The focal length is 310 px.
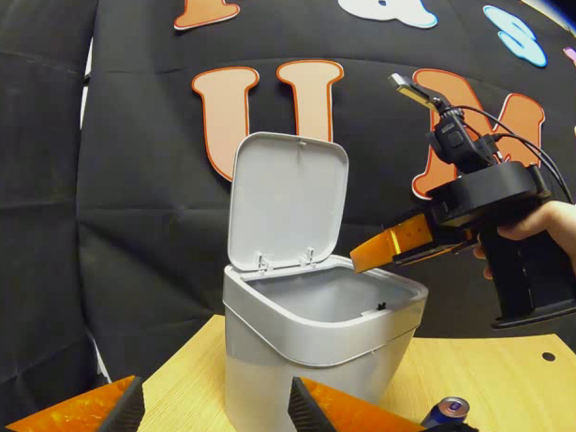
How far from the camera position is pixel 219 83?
0.623 m

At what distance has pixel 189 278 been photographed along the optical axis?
68.7 centimetres

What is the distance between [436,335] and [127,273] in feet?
2.722

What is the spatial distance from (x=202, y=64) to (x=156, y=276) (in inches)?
24.50

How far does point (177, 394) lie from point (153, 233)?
421 millimetres

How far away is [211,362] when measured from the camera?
1.801 feet

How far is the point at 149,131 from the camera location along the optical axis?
2.089 feet

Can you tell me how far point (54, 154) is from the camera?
53.0 centimetres

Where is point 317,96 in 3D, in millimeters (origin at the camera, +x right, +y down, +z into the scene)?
(75, -288, 588)

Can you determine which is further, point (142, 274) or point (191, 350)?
point (142, 274)

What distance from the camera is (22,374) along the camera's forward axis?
372 mm

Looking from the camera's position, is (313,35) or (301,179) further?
(313,35)

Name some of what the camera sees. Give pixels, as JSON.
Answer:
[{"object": "light wooden tabletop", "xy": [514, 375]}]

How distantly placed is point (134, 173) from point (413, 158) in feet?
2.080

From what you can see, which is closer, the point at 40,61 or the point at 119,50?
the point at 40,61

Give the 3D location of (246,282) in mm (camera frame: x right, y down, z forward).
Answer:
(-56, 107, 407)

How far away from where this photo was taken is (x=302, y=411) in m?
0.110

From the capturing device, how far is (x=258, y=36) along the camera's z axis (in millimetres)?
597
